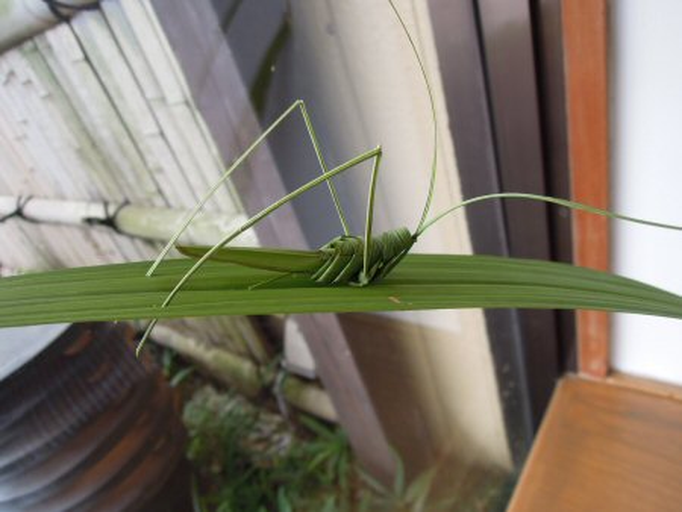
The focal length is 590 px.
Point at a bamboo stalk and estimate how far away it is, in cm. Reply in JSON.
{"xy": [246, 373], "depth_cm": 79.9}
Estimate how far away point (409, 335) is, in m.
0.62
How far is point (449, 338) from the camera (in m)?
0.61
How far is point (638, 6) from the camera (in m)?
0.36
